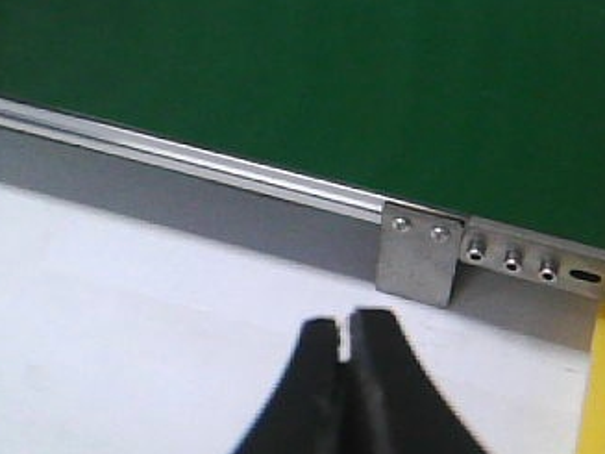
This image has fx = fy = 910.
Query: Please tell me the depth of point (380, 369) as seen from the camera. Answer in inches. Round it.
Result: 4 in
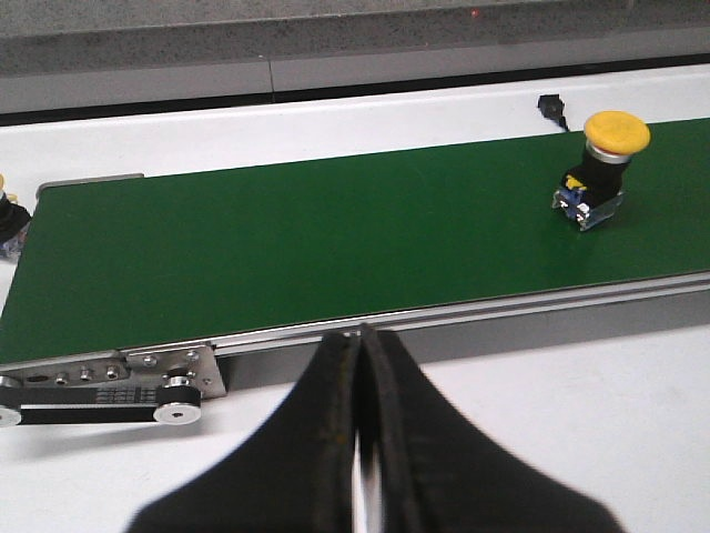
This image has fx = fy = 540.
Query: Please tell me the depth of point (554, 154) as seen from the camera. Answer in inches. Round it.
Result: 17 in
